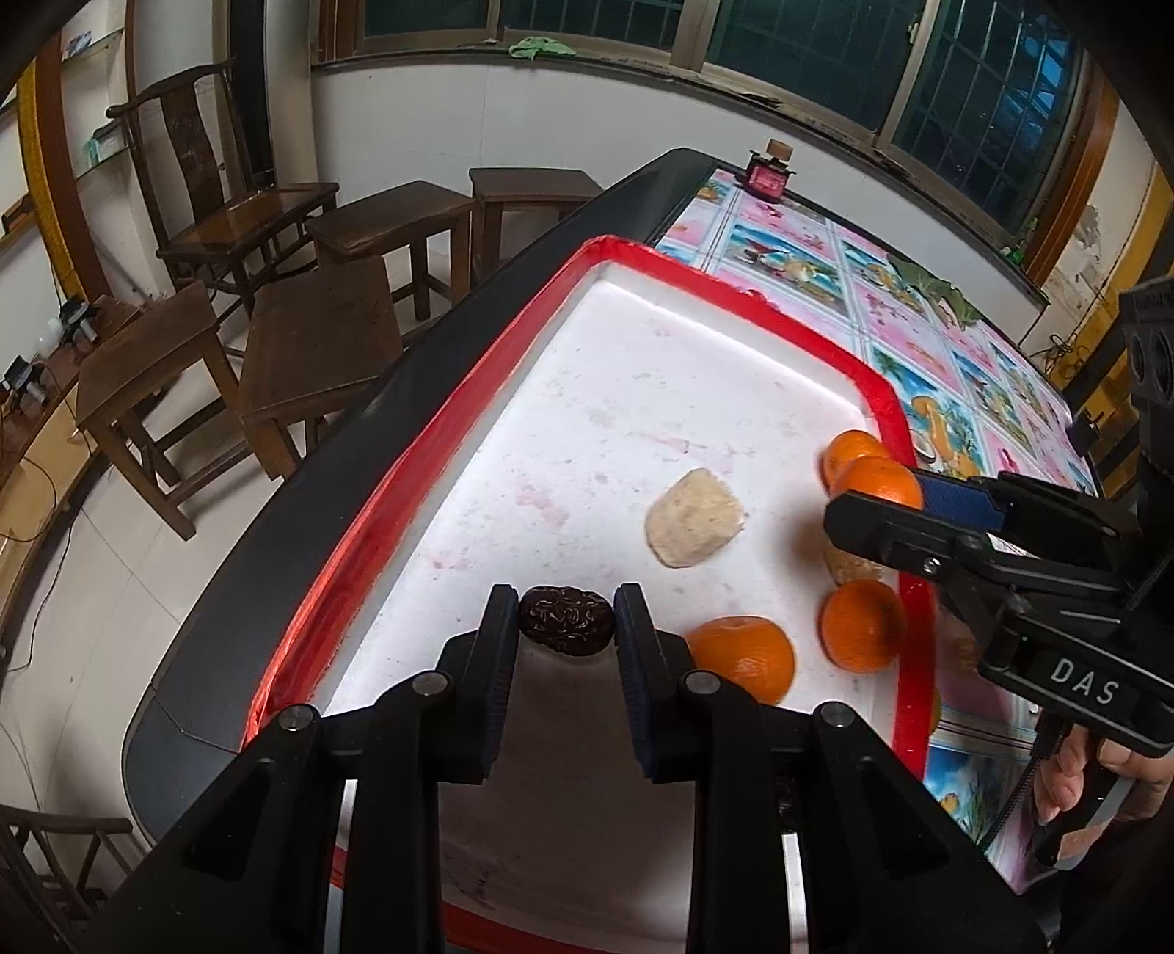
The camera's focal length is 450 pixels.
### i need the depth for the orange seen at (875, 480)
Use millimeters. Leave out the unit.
119

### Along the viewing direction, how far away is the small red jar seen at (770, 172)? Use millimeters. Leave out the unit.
448

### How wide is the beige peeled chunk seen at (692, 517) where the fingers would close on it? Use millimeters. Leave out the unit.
35

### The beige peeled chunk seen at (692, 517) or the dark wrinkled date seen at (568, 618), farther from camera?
beige peeled chunk

